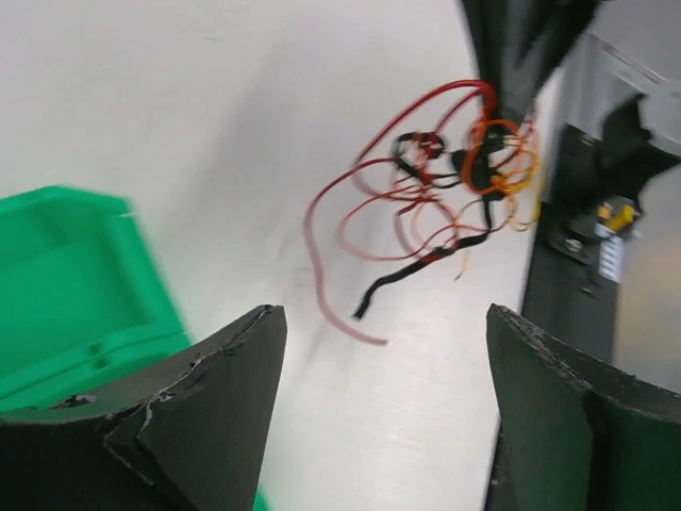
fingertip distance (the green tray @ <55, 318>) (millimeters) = 322
